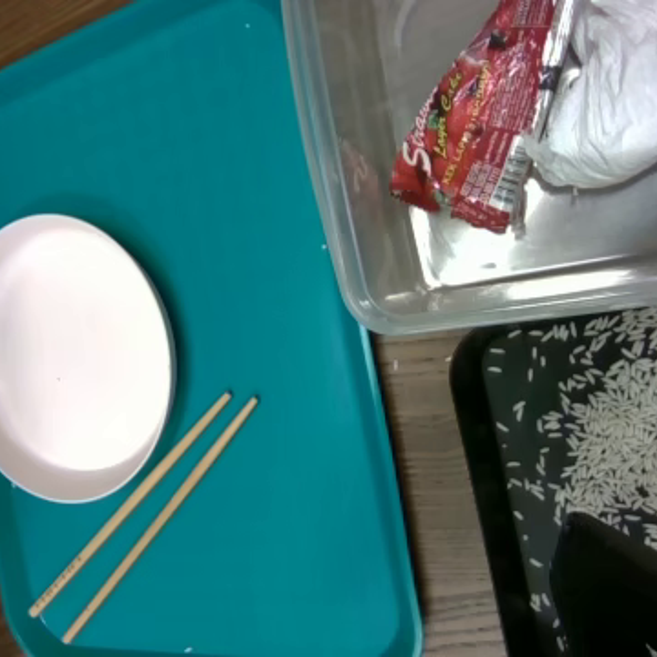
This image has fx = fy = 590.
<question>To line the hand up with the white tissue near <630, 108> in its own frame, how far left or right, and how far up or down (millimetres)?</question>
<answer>Go 139 millimetres right and 54 millimetres up.</answer>
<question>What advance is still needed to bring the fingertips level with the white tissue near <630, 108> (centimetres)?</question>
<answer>The white tissue near <630, 108> is 16.9 centimetres ahead.</answer>
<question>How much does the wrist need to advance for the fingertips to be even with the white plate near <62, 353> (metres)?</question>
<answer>Close to 0.287 metres.</answer>
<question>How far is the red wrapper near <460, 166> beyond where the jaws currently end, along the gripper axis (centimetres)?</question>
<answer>Something like 20.6 centimetres.</answer>
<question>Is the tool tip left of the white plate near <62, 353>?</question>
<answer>no</answer>
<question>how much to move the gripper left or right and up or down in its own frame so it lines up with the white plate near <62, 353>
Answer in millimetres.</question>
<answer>Shift 141 millimetres left and 114 millimetres down.</answer>
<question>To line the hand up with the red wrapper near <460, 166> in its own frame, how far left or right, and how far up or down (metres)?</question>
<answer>Go 0.088 metres right and 0.025 metres up.</answer>
